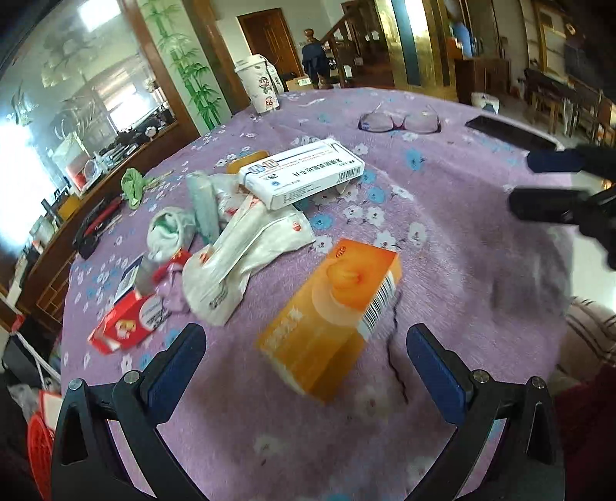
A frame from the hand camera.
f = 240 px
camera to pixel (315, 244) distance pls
21 centimetres.
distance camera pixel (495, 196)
16 centimetres.
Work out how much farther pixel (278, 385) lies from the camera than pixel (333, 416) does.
2 centimetres.
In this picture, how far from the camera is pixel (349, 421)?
11 centimetres.
